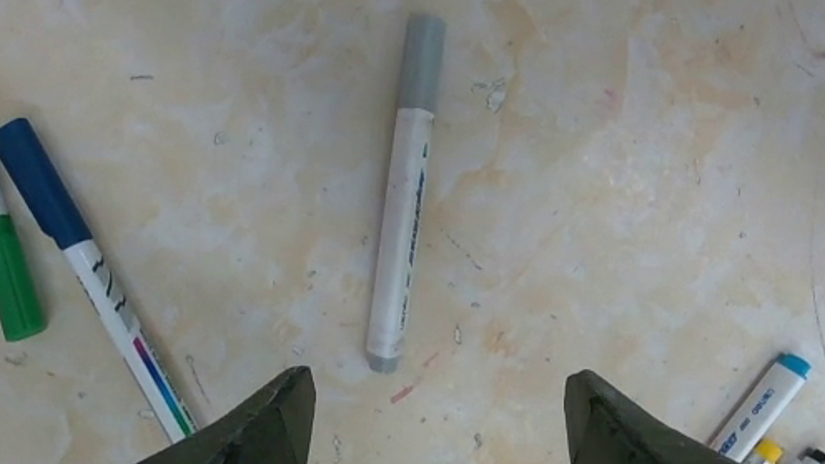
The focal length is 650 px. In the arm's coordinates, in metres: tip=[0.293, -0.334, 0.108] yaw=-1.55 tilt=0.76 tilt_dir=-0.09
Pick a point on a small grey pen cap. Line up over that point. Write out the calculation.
Small grey pen cap: at (423, 50)
Going straight down, the gripper lands at: (418, 328)
Offset right in the image ≈ 0.003 m
Offset up in the image ≈ 0.097 m
Image right, in the arm's axes = (cos(yaw), sin(yaw)) = (cos(-1.55), sin(-1.55)) = (0.021, -1.000)
Image up, in the arm's axes = (-sin(yaw), cos(yaw)) = (1.000, 0.021)
Move = offset right · image right + offset up · image up = 0.003 · (0.021, -1.000) + 0.097 · (1.000, 0.021) = (0.097, -0.001) m
Goal = tip + move = (0.293, -0.334) + (0.097, -0.001) = (0.390, -0.335) m
Distance to move = √(0.097² + (-0.001)²) = 0.097 m
Already lined up (within 0.02 m)? 0.097 ≥ 0.02, so no
